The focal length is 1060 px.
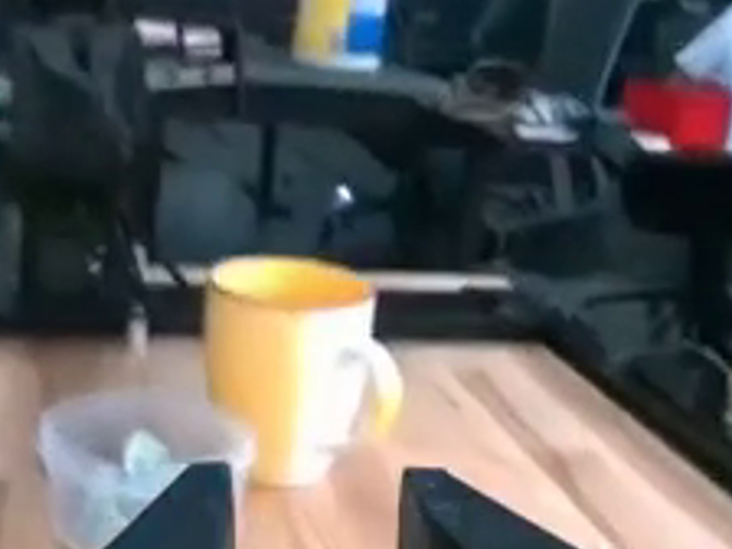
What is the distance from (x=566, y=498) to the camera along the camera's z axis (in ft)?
1.881

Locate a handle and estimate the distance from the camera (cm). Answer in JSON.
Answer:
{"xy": [387, 390], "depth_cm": 50.8}

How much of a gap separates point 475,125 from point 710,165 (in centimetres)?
57.7

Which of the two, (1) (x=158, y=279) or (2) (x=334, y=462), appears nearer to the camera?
(2) (x=334, y=462)

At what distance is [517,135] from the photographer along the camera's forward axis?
2.808 m

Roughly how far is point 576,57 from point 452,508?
11.697 ft

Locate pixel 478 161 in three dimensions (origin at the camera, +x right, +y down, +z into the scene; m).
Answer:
(0.299, -0.308, 3.024)

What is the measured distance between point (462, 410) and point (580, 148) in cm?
218.0

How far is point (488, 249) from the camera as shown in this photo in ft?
10.770

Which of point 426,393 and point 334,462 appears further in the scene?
point 426,393

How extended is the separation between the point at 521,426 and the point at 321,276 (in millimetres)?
178

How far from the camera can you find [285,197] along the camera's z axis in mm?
3714

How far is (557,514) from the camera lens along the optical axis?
554mm

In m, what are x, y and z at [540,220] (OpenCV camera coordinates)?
(0.521, -0.161, 3.364)

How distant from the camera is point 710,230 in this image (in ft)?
9.427

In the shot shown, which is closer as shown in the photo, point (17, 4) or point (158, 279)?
point (17, 4)

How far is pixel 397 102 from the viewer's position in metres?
1.367

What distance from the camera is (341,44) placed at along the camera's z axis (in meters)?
1.376
